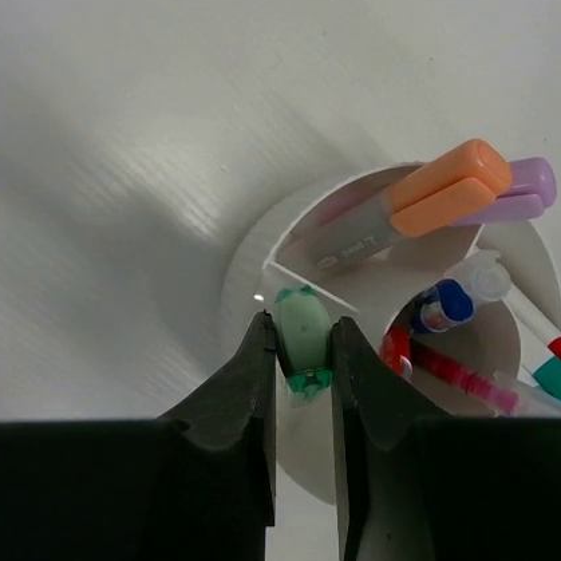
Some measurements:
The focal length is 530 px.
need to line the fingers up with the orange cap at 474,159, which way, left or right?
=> right
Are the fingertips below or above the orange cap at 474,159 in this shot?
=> below
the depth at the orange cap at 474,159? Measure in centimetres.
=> 17.2
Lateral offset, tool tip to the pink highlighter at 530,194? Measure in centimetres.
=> 8.2 to the right
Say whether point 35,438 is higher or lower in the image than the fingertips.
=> lower
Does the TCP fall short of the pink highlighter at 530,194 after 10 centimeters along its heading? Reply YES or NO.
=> NO
